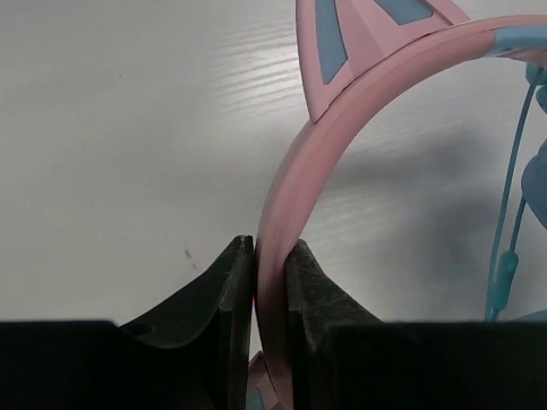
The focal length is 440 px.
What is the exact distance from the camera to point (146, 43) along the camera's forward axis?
229mm

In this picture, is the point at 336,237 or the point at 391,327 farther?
the point at 336,237

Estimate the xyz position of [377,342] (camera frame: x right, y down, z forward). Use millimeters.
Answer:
(8, 10, 33)

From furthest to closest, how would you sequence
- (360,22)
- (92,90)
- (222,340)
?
(92,90)
(360,22)
(222,340)

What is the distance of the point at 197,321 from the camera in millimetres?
81

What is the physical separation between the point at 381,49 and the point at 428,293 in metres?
0.160

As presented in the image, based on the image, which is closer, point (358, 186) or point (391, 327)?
point (391, 327)

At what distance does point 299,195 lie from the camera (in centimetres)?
12.2

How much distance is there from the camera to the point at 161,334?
0.072 metres

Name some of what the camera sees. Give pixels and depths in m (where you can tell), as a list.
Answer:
- thin light-blue cable (506, 203)
- pink cat-ear headband (375, 90): 0.119 m

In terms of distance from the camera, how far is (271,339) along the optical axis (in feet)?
0.417

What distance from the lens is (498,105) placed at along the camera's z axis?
0.790ft

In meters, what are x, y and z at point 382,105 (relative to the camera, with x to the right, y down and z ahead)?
(0.030, -0.028, 0.123)

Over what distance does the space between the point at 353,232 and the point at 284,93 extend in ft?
0.271

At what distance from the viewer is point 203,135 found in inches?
9.10

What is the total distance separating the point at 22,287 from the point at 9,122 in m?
0.083

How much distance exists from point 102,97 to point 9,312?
11.8 cm

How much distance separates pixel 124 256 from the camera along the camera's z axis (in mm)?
230
